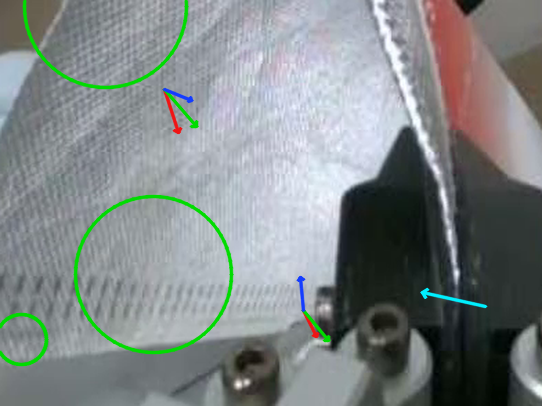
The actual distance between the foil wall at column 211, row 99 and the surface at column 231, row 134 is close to 0.9 cm.
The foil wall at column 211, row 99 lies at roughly 17.5 cm from the camera.
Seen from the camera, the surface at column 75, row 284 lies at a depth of 17.5 cm.
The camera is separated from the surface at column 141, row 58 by 16.8 cm.
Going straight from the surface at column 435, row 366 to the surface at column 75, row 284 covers 10.6 cm.
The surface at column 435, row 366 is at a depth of 9.7 cm.
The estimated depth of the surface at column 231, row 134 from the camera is 17.8 cm.
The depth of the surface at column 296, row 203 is 18.3 cm.
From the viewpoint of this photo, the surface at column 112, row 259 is 17.7 cm away.
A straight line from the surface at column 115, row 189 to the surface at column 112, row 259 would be 1.3 cm long.
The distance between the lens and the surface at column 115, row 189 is 17.5 cm.
